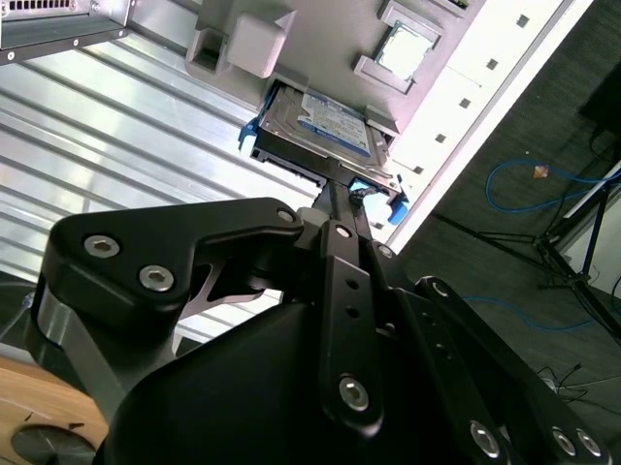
> camera to point (219, 387) distance pls
I need it in centimetres.
Around 6.2 centimeters.
> Seen from the camera, which is farther off, point (262, 209) or point (535, 294)?
Point (535, 294).
> Determine whether point (128, 285) is positioned farther from the camera than point (599, 43).
No.
> Depth-wise, which is further back, point (377, 26) or point (588, 437)?
Point (377, 26).
> How far is point (219, 387) away from point (128, 285)? I need it in centimetres.
Around 2.5 centimeters.
